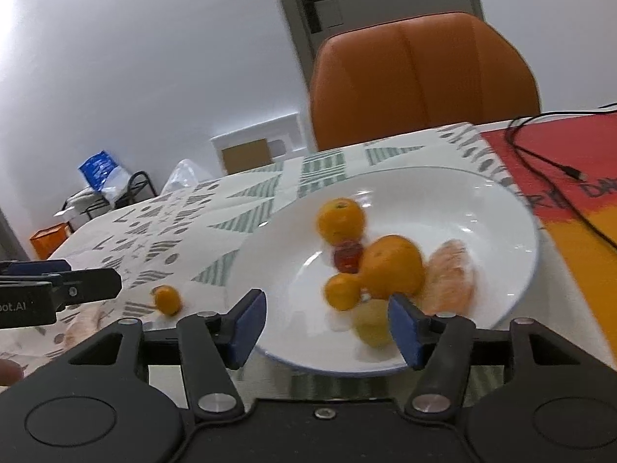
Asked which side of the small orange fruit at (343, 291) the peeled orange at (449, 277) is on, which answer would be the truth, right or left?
right

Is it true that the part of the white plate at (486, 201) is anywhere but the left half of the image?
yes

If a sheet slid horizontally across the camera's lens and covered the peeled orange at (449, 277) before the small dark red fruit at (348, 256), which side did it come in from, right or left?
right

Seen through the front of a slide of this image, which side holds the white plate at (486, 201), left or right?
right

